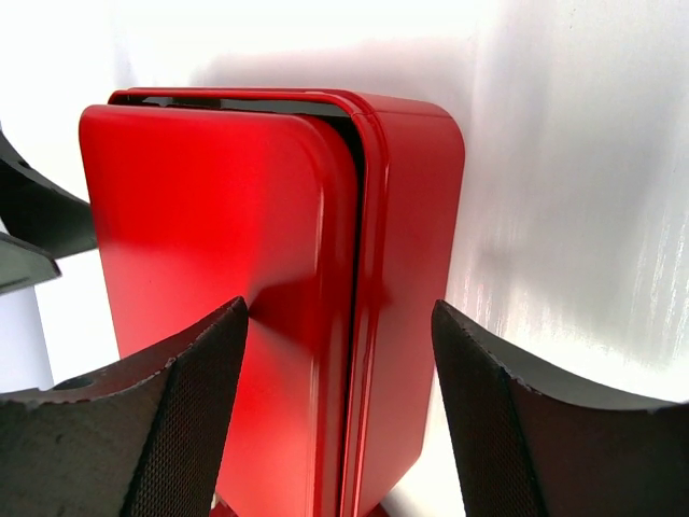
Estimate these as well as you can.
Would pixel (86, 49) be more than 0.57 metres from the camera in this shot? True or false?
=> false
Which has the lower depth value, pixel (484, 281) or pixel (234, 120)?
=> pixel (234, 120)
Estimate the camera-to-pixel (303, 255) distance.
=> 0.126 metres
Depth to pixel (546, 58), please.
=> 0.139 metres
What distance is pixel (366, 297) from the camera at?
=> 0.132 metres
